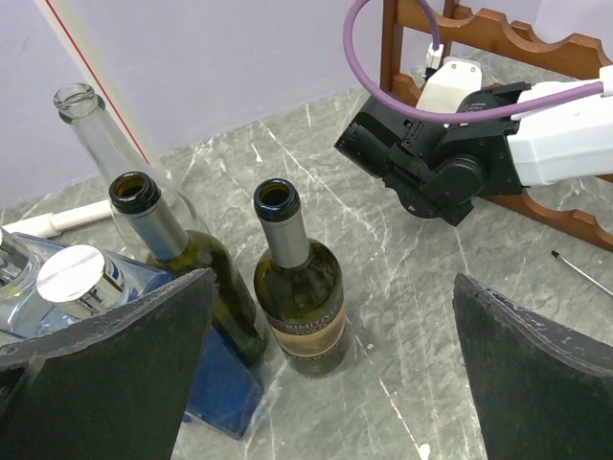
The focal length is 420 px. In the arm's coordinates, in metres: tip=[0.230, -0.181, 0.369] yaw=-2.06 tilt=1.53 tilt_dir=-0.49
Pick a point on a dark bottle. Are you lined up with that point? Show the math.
Dark bottle: at (299, 278)
Where the gripper would land if lowered straight down: (343, 450)
Offset right in the picture ≈ -0.034 m
Offset up in the picture ≈ 0.089 m
Picture right, in the arm's axes = (cos(yaw), sin(yaw)) = (cos(-2.06), sin(-2.06)) = (-0.470, -0.883)
Picture up, in the arm's axes = (-sin(yaw), cos(yaw)) = (0.883, -0.470)
Move = offset right * picture right + offset up * picture up = -0.034 * (-0.470, -0.883) + 0.089 * (0.883, -0.470) = (0.095, -0.012) m
New position = tip + move = (0.230, -0.181) + (0.095, -0.012) = (0.325, -0.193) m
Distance to move = sqrt(0.095^2 + (-0.012)^2) = 0.096 m
Lined up (within 0.02 m)? 0.096 >= 0.02, so no
